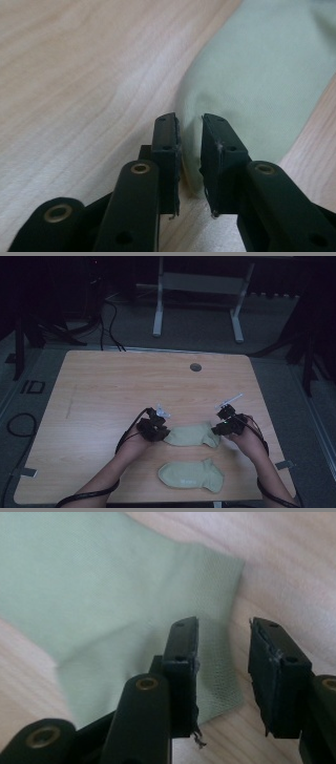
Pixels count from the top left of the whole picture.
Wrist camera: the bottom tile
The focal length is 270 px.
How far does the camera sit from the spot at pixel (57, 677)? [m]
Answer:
0.135 meters
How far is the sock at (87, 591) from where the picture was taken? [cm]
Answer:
13.4 centimeters
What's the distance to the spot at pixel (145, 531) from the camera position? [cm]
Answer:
13.3 centimeters
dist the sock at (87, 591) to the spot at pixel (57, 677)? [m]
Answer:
0.043 meters
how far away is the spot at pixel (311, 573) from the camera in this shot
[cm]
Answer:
11.8 centimeters
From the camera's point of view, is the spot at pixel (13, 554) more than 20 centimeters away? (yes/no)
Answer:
No
